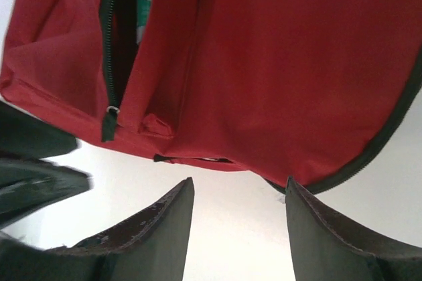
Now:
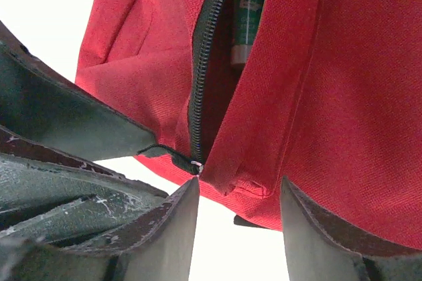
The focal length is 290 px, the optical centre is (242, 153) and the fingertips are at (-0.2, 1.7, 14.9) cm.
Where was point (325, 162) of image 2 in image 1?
[211, 101]
